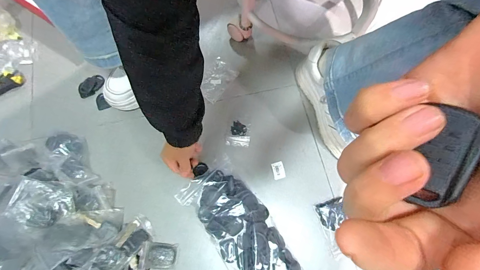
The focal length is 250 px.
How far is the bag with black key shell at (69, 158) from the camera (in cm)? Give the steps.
Opposite edges: (60, 132), (80, 184)
Actual size ≈ 11.2 cm
Size in pixels = √((80 - 60)² + (184 - 132)²) = 56 px
Depth = focal length × actual size / size in pixels = 250 × 11.2 / 56 = 50.0 cm
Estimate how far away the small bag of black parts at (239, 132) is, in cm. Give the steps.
Opposite edges: (237, 120), (237, 146)
Actual size ≈ 5.7 cm
Size in pixels = 146 - 120 = 26 px
Depth = focal length × actual size / size in pixels = 250 × 5.7 / 26 = 54.8 cm
